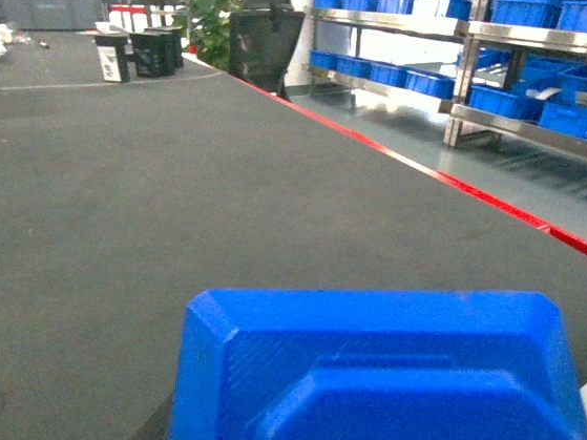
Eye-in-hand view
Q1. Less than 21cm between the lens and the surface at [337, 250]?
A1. no

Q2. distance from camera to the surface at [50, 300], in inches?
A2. 16.8in

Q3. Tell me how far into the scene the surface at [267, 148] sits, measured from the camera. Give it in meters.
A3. 0.859m

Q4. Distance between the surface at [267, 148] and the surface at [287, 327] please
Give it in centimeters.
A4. 80.7cm

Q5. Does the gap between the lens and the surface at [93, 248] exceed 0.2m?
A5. yes

